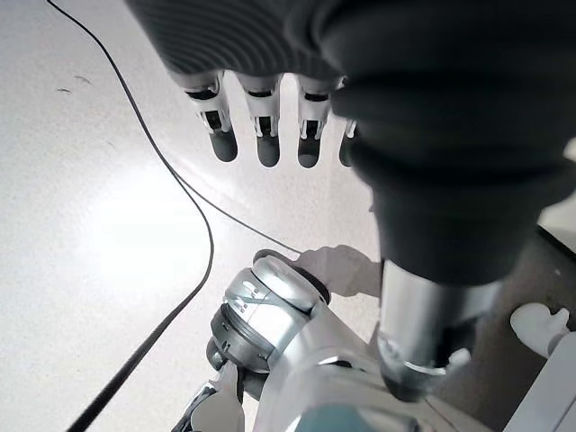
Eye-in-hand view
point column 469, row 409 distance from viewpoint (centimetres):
63.4
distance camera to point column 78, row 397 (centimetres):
63.2
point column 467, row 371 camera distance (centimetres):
63.7
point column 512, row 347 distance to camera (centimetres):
63.0
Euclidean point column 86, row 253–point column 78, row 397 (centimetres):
32.9
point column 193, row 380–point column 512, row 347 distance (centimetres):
72.7
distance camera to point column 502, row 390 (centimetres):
62.8
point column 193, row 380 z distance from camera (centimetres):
61.5
